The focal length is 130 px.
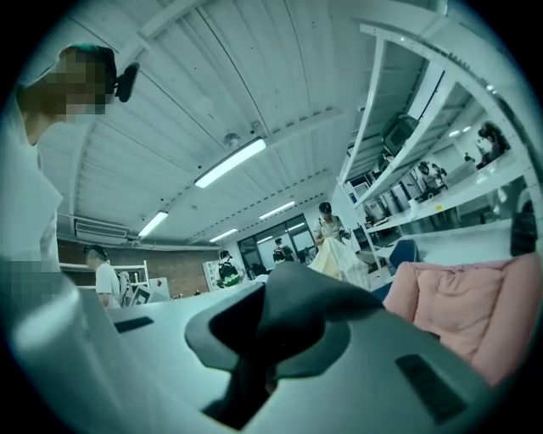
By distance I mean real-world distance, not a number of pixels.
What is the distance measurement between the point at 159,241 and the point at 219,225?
2307 mm

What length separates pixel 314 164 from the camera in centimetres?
304.3

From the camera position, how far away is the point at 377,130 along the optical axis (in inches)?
35.91

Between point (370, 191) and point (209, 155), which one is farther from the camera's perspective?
point (209, 155)

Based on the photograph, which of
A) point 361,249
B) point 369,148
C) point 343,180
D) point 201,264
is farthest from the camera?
point 201,264

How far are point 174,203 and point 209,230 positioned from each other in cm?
227.6

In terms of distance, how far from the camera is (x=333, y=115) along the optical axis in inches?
62.09

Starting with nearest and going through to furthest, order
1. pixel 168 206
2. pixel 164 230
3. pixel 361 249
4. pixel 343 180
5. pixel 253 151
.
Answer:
pixel 253 151
pixel 343 180
pixel 168 206
pixel 164 230
pixel 361 249

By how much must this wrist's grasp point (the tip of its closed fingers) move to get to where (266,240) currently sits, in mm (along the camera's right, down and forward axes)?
(-179, 814, 5054)

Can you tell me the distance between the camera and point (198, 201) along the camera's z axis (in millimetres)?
2772

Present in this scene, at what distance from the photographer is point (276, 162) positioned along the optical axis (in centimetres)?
252.1

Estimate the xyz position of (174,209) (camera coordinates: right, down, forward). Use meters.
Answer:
(-2.070, -0.200, 2.346)

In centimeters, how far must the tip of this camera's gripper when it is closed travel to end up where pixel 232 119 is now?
194.0

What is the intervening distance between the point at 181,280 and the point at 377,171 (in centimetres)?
910.0

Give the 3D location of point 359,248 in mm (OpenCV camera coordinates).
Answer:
(3167, 1071, 4023)

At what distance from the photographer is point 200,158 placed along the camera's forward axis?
1767 millimetres

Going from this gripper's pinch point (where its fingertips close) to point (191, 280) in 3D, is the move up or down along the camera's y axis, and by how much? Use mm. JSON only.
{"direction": "down", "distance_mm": 2291}

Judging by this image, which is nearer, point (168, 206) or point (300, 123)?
point (300, 123)

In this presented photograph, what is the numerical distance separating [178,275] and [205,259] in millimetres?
1523

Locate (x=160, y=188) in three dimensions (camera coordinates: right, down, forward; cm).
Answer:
(-204.8, -56.7, 190.2)

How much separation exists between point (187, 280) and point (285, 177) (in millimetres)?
4947

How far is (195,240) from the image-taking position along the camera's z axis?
4502 mm

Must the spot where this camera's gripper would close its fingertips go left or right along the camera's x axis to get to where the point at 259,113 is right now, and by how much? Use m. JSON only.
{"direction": "left", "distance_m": 0.158}

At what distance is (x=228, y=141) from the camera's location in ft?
4.255

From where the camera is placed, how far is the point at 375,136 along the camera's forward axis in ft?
3.272

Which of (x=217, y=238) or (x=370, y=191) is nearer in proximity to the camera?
(x=370, y=191)

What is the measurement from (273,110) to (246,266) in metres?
5.127
